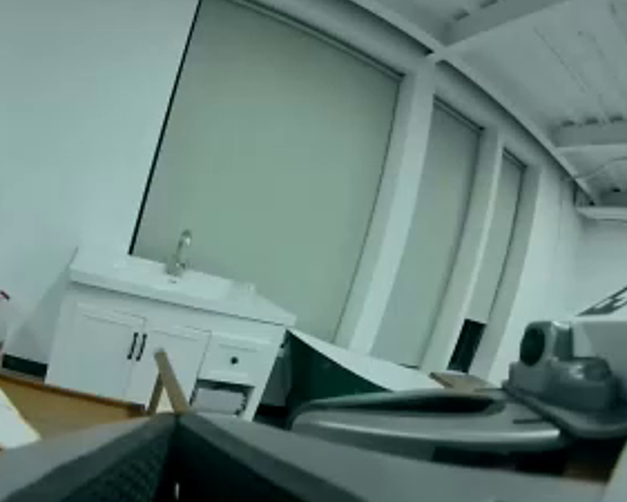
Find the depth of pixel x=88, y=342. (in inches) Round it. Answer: That's 42 inches.
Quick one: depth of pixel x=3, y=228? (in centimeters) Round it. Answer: It's about 117 centimeters away.
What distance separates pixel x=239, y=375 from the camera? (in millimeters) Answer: Maybe 1448 millimeters.
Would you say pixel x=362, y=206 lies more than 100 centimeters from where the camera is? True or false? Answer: True
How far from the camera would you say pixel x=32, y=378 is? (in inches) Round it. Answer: It's about 52 inches away.
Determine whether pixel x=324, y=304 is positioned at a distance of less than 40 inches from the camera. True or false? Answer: False
